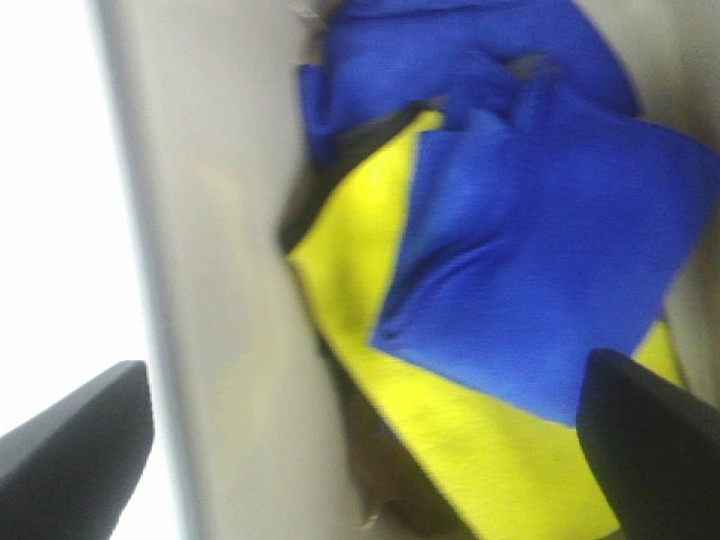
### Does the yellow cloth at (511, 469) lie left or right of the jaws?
right

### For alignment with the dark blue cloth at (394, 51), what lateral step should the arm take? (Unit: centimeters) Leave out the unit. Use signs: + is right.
2.2

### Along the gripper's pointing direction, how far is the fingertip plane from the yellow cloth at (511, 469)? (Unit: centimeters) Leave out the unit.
8.6

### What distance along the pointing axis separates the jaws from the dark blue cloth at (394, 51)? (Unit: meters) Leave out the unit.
0.209

